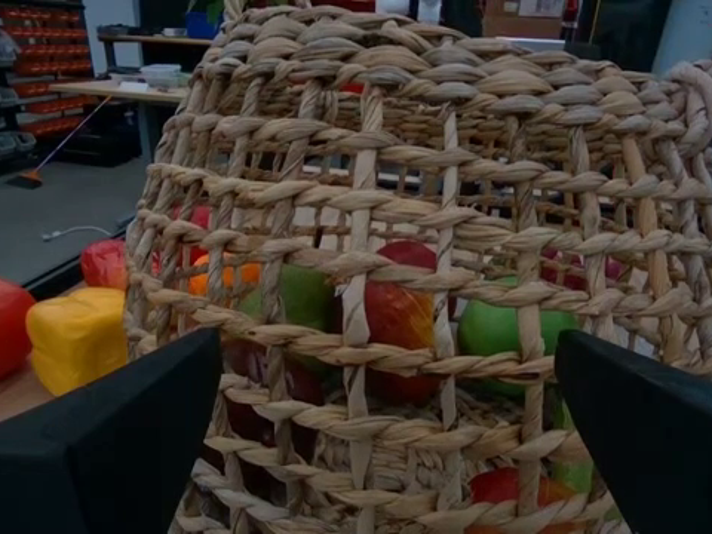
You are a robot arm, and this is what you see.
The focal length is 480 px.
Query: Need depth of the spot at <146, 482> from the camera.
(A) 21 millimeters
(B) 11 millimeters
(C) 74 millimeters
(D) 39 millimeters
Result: (C)
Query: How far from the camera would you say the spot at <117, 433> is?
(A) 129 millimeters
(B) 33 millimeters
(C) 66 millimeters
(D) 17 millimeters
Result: (C)
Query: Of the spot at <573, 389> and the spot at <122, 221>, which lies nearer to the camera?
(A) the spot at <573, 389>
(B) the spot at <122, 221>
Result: (A)
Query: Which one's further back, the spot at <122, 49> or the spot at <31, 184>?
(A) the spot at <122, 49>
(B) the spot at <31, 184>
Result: (A)
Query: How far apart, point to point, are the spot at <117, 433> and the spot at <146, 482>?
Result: 13 millimeters.
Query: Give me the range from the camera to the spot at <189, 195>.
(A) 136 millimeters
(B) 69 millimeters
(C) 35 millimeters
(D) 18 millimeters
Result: (A)
